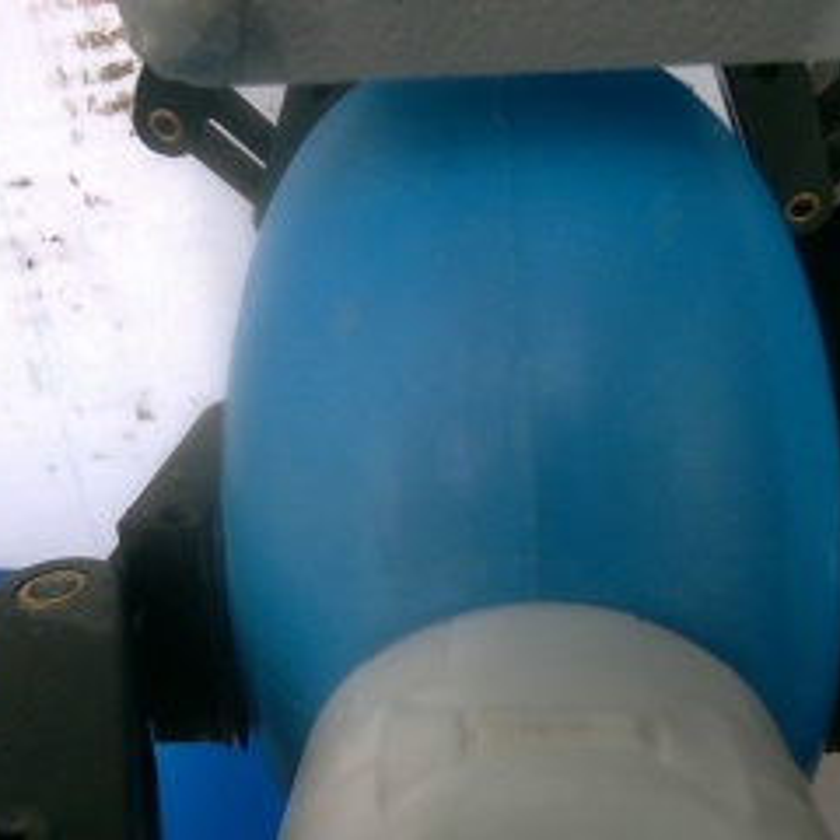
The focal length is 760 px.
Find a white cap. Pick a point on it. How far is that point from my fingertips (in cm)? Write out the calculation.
Where the fingertips would meet: at (481, 470), depth ~ 11.4 cm
White cap: at (544, 722), depth ~ 5.0 cm
Forward = object depth - fingertip depth = 5.0 - 11.4 = -6.4 cm
Right of the fingertips ~ -0.1 cm
Down from the fingertips ~ 1.2 cm
Total distance = sqrt(forward**2 + right**2 + down**2) = sqrt((-6.4)**2 + (-0.1)**2 + 1.2**2) = 6.5 cm
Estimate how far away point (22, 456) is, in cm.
34.7
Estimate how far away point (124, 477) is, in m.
0.343
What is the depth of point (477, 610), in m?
0.063
